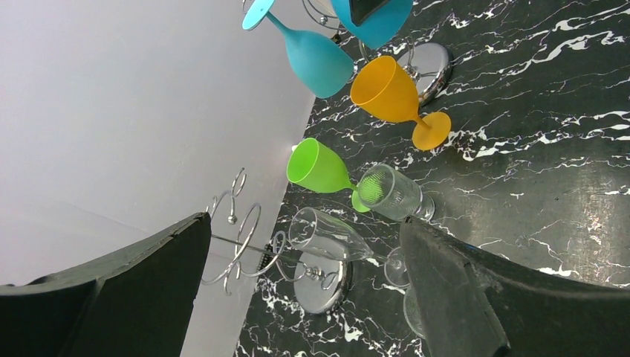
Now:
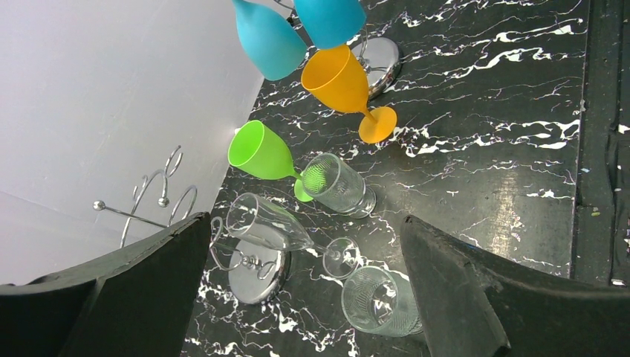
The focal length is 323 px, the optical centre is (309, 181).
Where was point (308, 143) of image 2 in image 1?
[363, 155]
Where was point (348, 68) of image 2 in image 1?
[396, 79]
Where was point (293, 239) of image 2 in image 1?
[353, 250]
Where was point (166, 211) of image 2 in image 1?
[235, 228]
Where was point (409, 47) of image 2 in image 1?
[459, 48]
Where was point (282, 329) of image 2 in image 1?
[348, 339]
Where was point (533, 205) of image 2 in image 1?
[614, 204]
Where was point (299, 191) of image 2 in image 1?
[356, 202]
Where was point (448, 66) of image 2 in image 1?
[503, 63]
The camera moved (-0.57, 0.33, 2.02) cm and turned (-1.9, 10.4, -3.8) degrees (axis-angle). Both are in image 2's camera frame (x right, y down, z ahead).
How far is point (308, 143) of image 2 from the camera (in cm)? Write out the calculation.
Match in image 1: (363, 155)
Lens distortion: small
With the camera's turn undone = (363, 155) rotated by (1.9, -10.4, 3.8) degrees = (306, 146)
Disparity in y = 146 - 143 = 3 px, too small to triangulate
Estimated depth ≈ 67.6 cm
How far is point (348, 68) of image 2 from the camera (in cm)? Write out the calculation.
Match in image 1: (396, 79)
Lens distortion: small
With the camera's turn undone = (396, 79) rotated by (1.9, -10.4, 3.8) degrees = (343, 75)
Disparity in y = 75 - 68 = 7 px, too small to triangulate
Estimated depth ≈ 44.0 cm
